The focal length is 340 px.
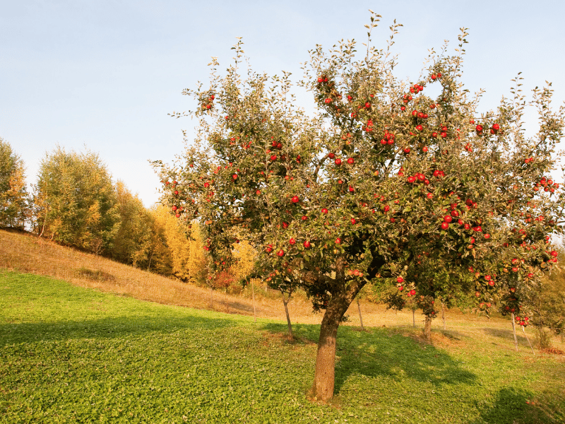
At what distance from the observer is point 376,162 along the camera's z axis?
9.83 m

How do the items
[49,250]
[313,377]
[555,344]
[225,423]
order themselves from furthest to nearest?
[49,250] → [555,344] → [313,377] → [225,423]

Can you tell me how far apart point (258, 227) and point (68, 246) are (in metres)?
48.1

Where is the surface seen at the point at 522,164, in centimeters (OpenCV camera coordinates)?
(605, -120, 855)

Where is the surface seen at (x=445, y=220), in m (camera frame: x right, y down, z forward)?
(3.44, 0.19, 7.18)

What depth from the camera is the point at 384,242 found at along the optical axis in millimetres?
8000

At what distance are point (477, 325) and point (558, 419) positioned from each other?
3901 centimetres

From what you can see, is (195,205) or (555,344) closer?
(195,205)

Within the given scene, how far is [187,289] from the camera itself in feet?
139

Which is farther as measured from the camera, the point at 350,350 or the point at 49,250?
the point at 49,250

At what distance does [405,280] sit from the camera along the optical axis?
9.59m

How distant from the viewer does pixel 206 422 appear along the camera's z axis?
29.9ft

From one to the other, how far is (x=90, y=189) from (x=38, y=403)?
154 feet

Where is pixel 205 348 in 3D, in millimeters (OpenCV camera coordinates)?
(-3462, 6117, 15180)

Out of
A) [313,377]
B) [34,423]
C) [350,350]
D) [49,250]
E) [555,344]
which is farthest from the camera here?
[49,250]

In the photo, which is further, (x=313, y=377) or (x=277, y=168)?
(x=313, y=377)

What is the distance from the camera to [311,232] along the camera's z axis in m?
7.54

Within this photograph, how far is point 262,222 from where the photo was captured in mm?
9430

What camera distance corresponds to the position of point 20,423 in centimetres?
763

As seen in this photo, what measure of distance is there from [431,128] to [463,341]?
86.2 ft

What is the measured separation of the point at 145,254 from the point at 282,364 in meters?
46.7

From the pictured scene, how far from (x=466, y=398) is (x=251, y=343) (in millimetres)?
9855

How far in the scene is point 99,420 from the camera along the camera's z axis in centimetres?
823
